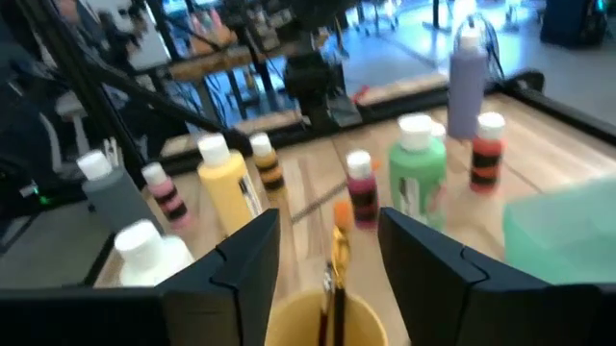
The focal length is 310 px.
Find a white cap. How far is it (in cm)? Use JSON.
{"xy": [92, 162], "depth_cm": 34.6}
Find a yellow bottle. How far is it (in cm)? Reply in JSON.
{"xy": [223, 172], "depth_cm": 31.7}
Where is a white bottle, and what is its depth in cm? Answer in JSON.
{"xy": [157, 256], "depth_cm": 21.9}
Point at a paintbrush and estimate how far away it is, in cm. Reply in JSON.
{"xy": [330, 286], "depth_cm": 19.9}
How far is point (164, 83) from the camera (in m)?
1.56
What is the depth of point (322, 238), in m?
0.40
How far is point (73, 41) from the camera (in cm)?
46.4
